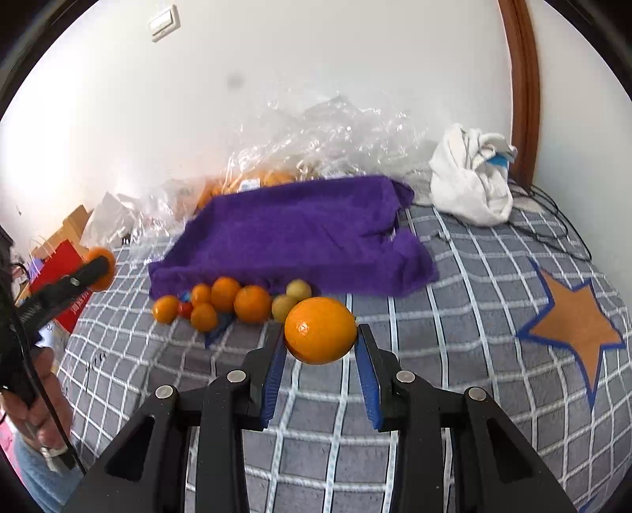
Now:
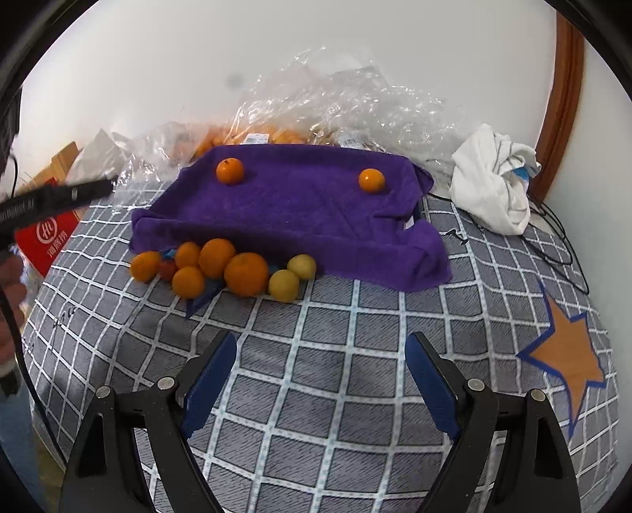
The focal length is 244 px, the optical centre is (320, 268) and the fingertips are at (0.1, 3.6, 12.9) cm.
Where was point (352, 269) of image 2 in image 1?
[344, 285]
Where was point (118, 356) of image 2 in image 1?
[149, 387]
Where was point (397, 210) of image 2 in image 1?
[380, 225]
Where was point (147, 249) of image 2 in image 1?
[165, 294]
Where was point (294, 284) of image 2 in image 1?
[293, 306]
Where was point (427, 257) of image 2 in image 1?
[408, 262]
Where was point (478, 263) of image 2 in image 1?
[462, 257]
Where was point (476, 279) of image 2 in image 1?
[461, 271]
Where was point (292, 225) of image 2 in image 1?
[289, 255]
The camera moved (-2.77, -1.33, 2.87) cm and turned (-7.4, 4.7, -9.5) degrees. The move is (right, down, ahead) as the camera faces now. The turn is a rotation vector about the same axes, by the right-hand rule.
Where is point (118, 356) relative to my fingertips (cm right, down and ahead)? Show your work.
Match in image 1: (149, 387)
Lens distortion: noticeable, but triangulation still works here
Without the rotation = (149, 387) rotated by (7.4, -4.7, 9.5) degrees = (111, 325)
Parallax in y = 325 - 356 = -31 px
Pixels from centre = 325 - 268 = 57 px
Depth = (focal length * move down - pixels from centre * move ahead) / parallax = (244 * (-1.33) - 57 * 2.87) / (-31) = (-324.52 - 163.59) / (-31) = -488.11 / (-31) = 15.7 cm
Right of the camera ~ -18.7 cm
Down from the camera ~ 8.1 cm
From the fingertips = (right, down, depth) - fingertips = (-18.7, 8.1, 15.7) - (0.1, 3.6, 12.9) = (-18.8, 4.5, 2.8) cm
Between the fingers? no
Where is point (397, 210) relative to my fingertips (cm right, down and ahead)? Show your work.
Match in image 1: (380, 225)
Lens distortion: too large to triangulate
Estimated depth ~ 26.9 cm
Right of the camera ~ 9.0 cm
Down from the camera ~ -6.8 cm
From the fingertips = (right, down, depth) - fingertips = (9.0, -6.8, 26.9) - (0.1, 3.6, 12.9) = (8.9, -10.4, 14.0) cm
Between the fingers? no
